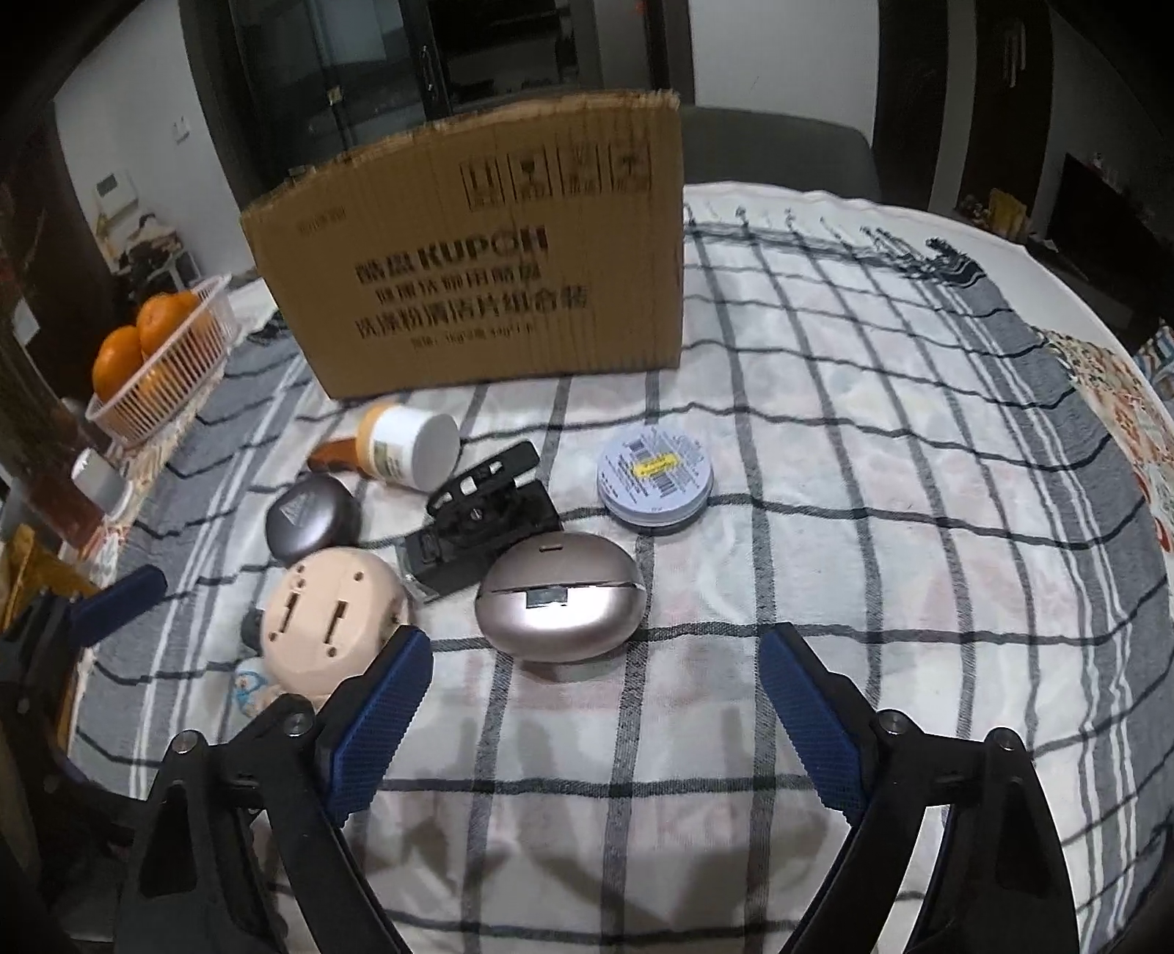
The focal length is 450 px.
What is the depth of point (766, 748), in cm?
13.6
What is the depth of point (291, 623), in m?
0.145
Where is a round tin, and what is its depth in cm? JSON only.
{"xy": [654, 476], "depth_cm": 18.6}
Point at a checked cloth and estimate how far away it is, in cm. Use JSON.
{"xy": [881, 513], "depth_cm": 18.3}
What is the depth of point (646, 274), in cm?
19.1
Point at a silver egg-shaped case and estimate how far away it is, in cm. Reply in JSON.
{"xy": [562, 606], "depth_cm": 15.2}
